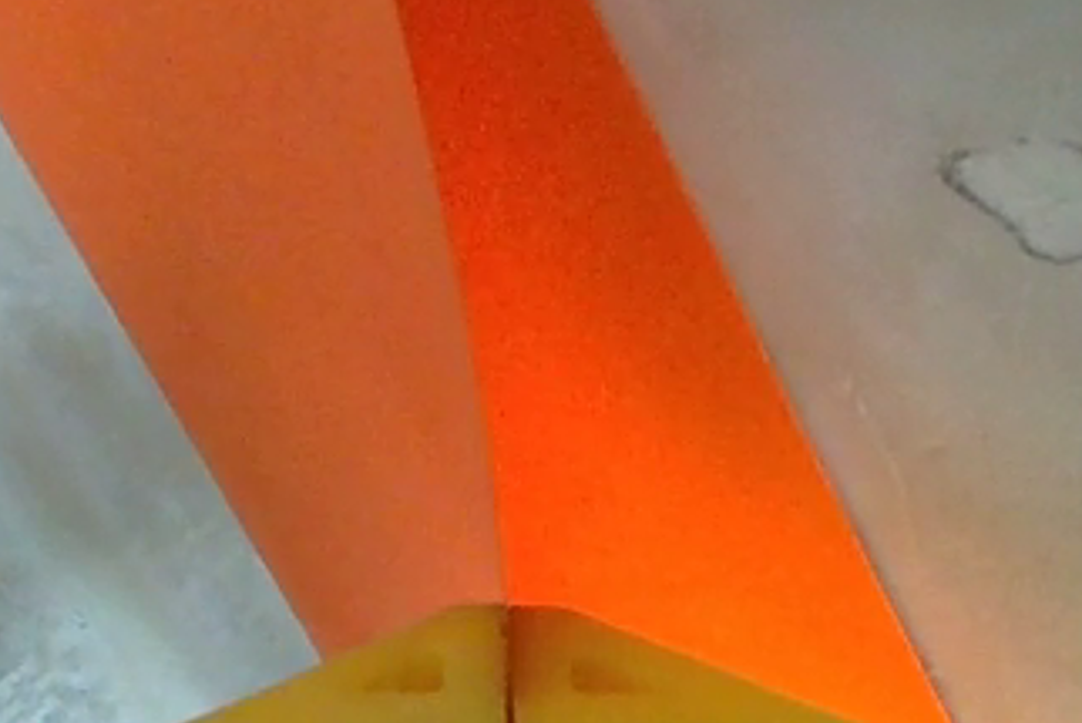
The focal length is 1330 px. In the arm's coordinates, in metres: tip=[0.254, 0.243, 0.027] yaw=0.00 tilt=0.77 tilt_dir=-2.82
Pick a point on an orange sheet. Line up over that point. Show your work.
Orange sheet: pixel (327, 112)
Where the gripper would land: (590, 587)
Offset right in the picture ≈ -0.033 m
Offset up in the picture ≈ 0.025 m
Picture right, in the arm's axes = (cos(yaw), sin(yaw)) = (cos(0.00), sin(0.00)) = (1.000, 0.000)
Picture up, in the arm's axes = (-sin(yaw), cos(yaw)) = (0.000, 1.000)
Move = offset right × picture right + offset up × picture up = -0.033 × (1.000, 0.000) + 0.025 × (0.000, 1.000) = (-0.033, 0.025) m
Target = tip + move = (0.254, 0.243) + (-0.033, 0.025) = (0.221, 0.268) m
Length of the move = √((-0.033)² + 0.025²) = 0.041 m
Lined up before moving (within 0.02 m)? 0.041 ≥ 0.02, so no
